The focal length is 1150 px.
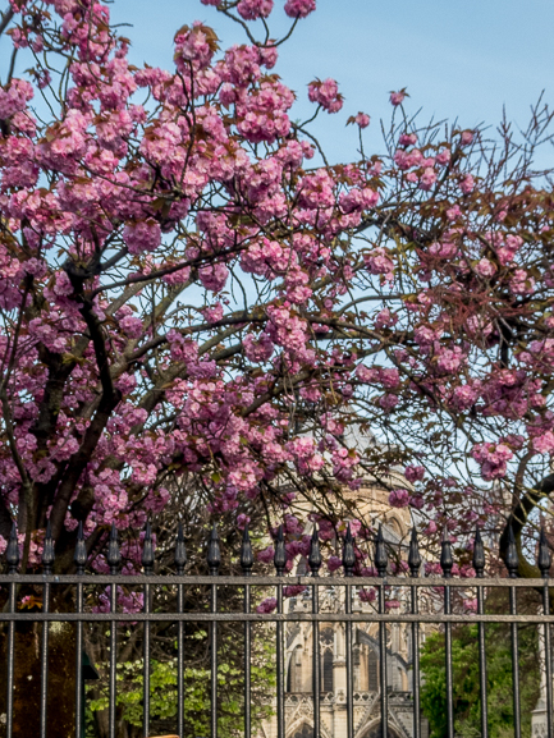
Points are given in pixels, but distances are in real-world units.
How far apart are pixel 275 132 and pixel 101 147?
4.25ft

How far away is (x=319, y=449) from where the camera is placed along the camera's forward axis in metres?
11.1

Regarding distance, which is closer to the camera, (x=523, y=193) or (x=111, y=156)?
(x=111, y=156)

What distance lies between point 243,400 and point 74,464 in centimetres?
202

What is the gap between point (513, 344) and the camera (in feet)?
34.6

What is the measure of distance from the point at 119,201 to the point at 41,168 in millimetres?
865

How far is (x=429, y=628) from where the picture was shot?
191 feet

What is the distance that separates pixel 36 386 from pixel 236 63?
364 cm

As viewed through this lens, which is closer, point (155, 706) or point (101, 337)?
point (101, 337)

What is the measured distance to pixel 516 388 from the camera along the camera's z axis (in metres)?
9.80

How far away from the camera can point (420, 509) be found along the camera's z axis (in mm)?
11283

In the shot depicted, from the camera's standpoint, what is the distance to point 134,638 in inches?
857

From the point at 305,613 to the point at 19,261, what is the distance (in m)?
4.09

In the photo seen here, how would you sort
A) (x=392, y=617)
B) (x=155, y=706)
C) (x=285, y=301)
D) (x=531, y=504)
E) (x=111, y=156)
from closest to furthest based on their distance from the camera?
1. (x=392, y=617)
2. (x=111, y=156)
3. (x=285, y=301)
4. (x=531, y=504)
5. (x=155, y=706)

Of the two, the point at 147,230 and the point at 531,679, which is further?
the point at 531,679

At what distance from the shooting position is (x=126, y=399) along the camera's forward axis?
38.5ft

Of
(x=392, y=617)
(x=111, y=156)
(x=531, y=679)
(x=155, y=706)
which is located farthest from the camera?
(x=531, y=679)

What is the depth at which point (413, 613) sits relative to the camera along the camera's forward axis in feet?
21.1

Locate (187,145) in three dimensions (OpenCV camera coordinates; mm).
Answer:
(-582, -1449, 7614)

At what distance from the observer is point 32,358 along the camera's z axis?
35.1ft

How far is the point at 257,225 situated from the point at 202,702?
17506mm

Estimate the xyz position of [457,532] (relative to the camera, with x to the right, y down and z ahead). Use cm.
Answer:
(175, 158, 1112)

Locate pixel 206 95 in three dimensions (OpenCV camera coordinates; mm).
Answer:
(-516, -1996, 8606)
